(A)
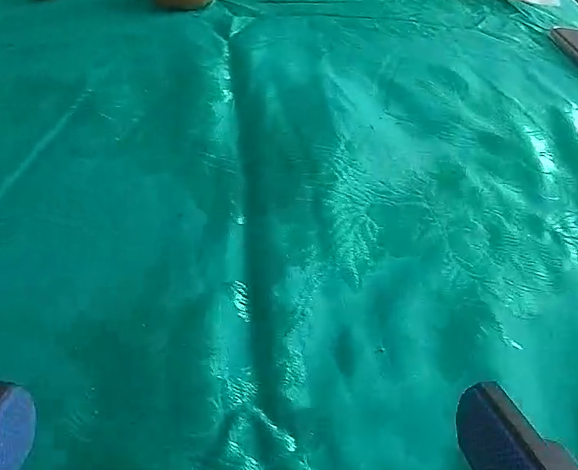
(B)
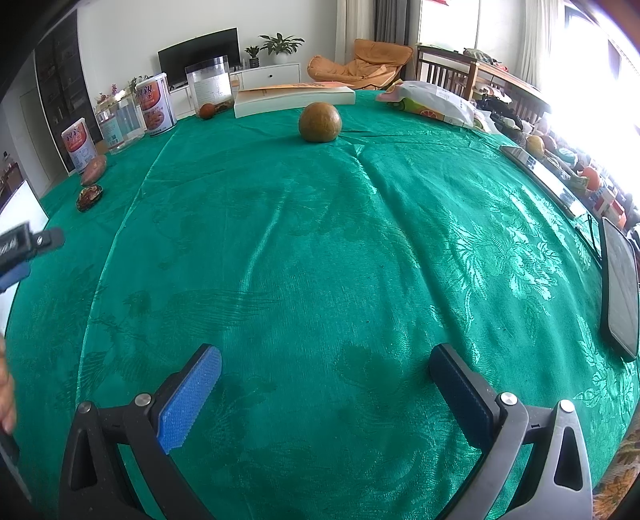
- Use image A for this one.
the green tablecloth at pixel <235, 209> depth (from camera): 19 centimeters.
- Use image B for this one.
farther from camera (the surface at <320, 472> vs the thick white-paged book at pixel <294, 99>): The thick white-paged book at pixel <294, 99>.
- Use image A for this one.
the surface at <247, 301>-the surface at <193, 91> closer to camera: The surface at <247, 301>.
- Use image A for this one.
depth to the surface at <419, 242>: 19 centimeters.
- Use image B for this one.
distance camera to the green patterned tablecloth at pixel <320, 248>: 15 centimeters.
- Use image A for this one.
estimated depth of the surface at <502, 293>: 18 centimeters.
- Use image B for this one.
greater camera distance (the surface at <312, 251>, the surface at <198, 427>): The surface at <312, 251>.
